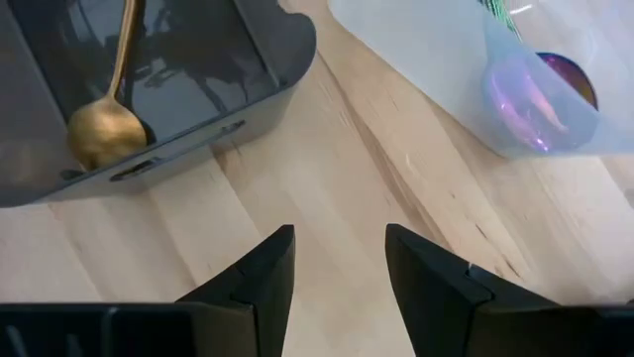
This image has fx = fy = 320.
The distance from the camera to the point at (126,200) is 7.1 in.
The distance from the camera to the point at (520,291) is 2.5 in.
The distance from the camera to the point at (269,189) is 7.6 in.
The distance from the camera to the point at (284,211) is 7.5 in.
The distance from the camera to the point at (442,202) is 8.1 in.
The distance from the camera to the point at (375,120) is 8.1 in.
